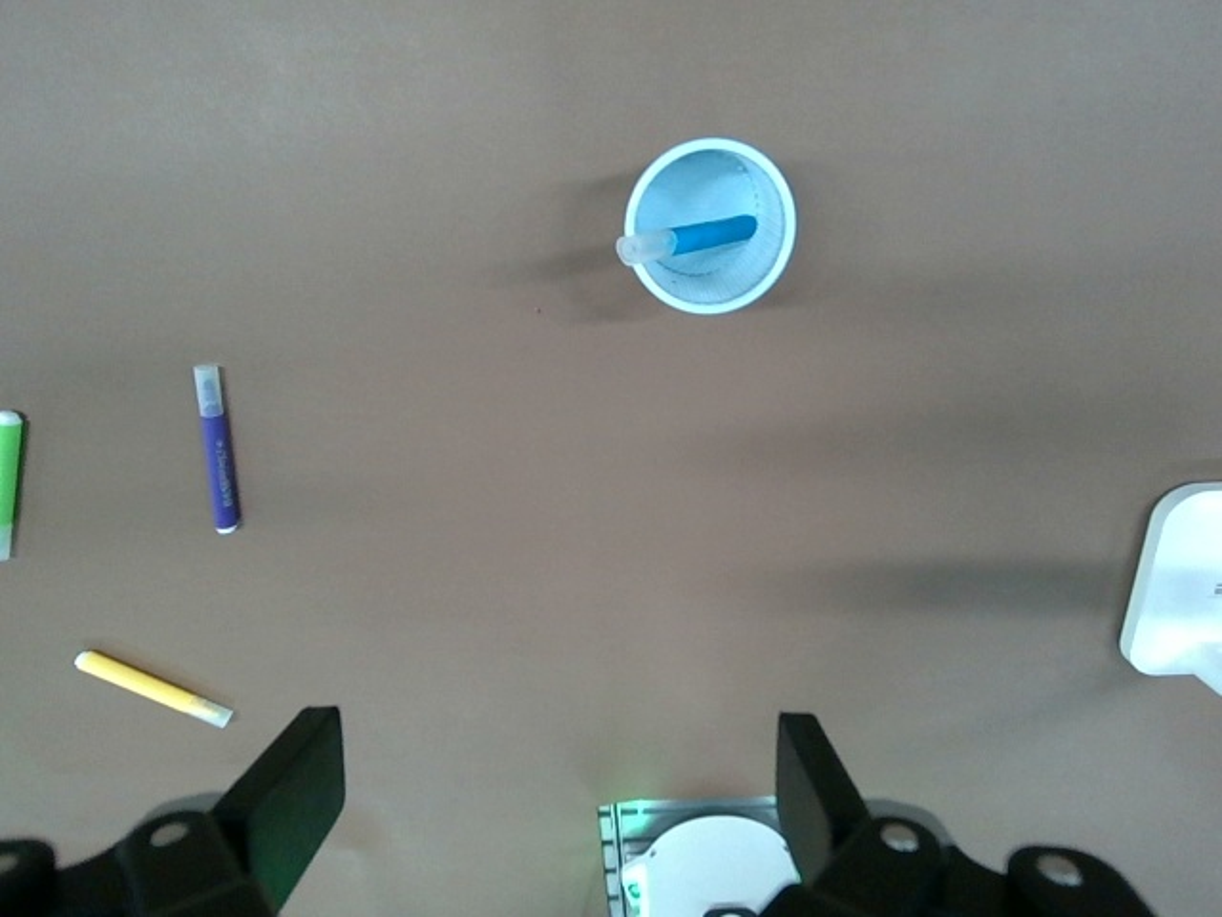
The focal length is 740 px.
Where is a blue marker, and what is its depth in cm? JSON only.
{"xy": [218, 447], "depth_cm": 53.9}
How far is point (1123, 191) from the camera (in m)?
0.468
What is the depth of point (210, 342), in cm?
51.8
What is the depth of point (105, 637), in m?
0.620
